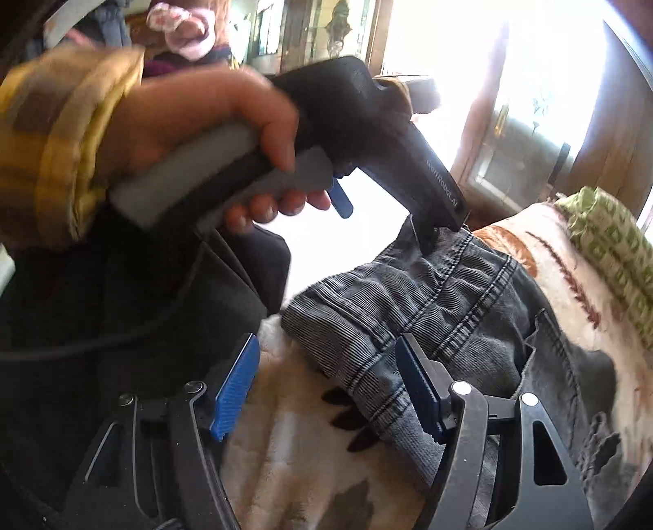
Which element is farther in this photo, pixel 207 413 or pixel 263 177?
pixel 263 177

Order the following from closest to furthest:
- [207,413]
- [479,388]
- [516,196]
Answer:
[207,413], [479,388], [516,196]

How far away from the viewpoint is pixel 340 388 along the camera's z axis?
5.55 inches

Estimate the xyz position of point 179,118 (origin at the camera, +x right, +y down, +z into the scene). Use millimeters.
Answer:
(-61, -65, 78)

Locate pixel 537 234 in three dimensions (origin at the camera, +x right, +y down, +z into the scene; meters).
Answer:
(0.389, -0.069, 0.333)

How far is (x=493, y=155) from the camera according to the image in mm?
1018

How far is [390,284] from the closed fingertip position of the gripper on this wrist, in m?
0.057

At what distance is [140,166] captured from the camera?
0.080 m

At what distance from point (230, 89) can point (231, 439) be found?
178 millimetres

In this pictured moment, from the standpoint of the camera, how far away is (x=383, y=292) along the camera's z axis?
0.152 meters

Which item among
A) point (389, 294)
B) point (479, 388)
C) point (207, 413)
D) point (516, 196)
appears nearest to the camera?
point (207, 413)

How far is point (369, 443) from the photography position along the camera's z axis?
119mm

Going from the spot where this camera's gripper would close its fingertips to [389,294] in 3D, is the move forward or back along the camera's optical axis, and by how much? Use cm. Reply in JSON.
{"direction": "forward", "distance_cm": 2.2}

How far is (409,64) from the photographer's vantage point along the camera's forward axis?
4.085 feet

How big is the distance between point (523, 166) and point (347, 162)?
52.10 inches

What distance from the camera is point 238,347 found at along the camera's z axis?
10.1 cm

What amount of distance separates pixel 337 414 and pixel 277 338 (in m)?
0.069

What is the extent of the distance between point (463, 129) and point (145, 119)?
1544 millimetres

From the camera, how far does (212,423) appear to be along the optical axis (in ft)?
0.201

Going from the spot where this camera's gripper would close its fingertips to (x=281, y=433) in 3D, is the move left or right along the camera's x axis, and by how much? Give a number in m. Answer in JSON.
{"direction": "left", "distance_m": 0.025}

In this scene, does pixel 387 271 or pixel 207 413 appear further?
pixel 387 271

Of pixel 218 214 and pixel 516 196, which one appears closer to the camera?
pixel 218 214

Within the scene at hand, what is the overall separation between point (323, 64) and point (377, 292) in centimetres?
13.0

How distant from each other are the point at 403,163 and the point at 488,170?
1.376m

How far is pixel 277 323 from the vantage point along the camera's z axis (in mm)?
189

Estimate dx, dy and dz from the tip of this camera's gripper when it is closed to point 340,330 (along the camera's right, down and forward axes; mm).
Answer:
(7, -5, 4)

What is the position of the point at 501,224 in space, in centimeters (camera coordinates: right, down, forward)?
(31.3, -8.3, 35.9)
